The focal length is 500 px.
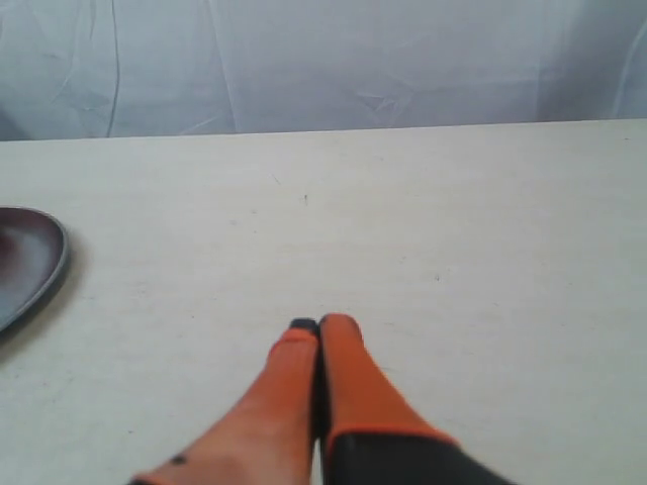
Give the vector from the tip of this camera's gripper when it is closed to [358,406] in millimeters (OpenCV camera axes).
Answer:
(6, -3, -42)

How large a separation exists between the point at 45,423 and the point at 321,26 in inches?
25.14

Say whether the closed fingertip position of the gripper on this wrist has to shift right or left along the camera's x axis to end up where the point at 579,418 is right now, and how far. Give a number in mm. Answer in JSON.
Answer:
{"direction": "right", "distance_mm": 154}

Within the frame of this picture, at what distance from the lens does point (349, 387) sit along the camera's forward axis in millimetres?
84

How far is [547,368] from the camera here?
0.33 m

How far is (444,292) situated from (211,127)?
24.06 inches

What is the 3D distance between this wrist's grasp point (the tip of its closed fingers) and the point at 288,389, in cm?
3.8

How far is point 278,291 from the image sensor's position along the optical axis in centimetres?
40.8

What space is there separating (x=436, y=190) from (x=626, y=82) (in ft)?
1.45

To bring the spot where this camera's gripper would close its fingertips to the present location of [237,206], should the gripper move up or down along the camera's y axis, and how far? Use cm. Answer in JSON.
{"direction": "up", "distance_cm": 4.8}

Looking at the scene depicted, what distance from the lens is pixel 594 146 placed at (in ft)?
1.93

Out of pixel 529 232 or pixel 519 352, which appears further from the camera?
pixel 529 232

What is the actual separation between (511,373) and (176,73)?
714 mm

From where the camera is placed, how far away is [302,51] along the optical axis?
2.577ft

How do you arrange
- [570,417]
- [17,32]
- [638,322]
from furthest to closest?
[17,32], [638,322], [570,417]

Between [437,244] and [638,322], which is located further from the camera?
[437,244]

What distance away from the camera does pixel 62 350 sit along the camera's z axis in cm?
37.0

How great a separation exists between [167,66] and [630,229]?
2.314 ft

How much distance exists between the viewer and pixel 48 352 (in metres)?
0.37

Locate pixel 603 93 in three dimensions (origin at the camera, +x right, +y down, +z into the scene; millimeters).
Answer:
(427, -196, 764)

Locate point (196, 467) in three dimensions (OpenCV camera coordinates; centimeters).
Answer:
(-1.5, 3.0, 6.1)

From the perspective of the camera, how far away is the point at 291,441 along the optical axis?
6.8cm

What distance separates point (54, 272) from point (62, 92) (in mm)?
576

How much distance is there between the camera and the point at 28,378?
1.145ft

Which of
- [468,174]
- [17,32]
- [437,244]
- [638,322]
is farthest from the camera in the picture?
[17,32]

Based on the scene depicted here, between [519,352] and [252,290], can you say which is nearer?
[519,352]

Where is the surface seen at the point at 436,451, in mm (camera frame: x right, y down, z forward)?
(15, 30, 67)
